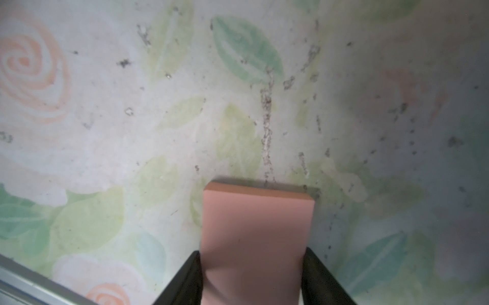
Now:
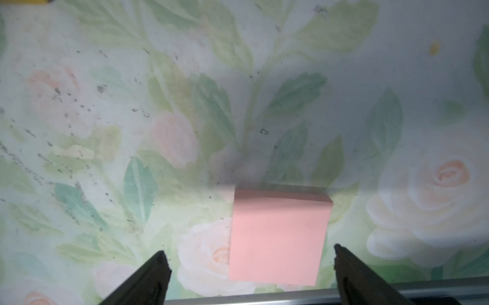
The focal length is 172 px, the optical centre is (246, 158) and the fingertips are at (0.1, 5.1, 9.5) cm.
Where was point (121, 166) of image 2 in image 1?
[379, 232]
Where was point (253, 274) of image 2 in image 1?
out of view
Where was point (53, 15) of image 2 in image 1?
out of view
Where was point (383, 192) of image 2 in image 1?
out of view
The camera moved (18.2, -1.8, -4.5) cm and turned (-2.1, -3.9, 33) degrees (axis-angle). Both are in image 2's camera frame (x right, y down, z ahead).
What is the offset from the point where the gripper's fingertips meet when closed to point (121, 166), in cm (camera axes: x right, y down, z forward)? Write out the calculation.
Match in image 1: (379, 232)
Lens distortion: small
With the camera's turn undone = (379, 232) rotated by (2.1, 3.9, -33) degrees = (416, 137)
Disparity in x = 416 - 121 = 295 px
Pixels from centre = 416 - 246 = 170 px
Depth = (focal length * move right - pixels from centre * move ahead) / disparity = (172 * 18.2 - 170 * (-4.5)) / 295 = (3130.4 - (-765)) / 295 = 3895.4 / 295 = 13.2 cm
Right of the camera = (x - centre x) * depth / focal length = (121 - 246) * 13.2 / 172 = -9.6 cm
Down from the camera = (y - centre y) * depth / focal length = (166 - 158) * 13.2 / 172 = 0.6 cm
From the fingertips = (right, down, depth) - fingertips = (-9.6, 0.6, 13.2) - (0.1, 5.1, 9.5) = (-9.7, -4.5, 3.7) cm
If I closed now, would that point be between the fingertips? no
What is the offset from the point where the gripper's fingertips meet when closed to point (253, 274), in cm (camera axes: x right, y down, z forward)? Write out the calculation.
Match in image 1: out of view, so can't triangulate
Depth by eye ~ 15.0 cm
Right of the camera ~ 0.6 cm
Down from the camera ~ 9.4 cm
From the fingertips = (right, down, depth) - fingertips = (0.6, 9.4, 15.0) - (0.1, 5.1, 9.5) = (0.5, 4.3, 5.5) cm
If I closed now, would that point be between the fingertips? no
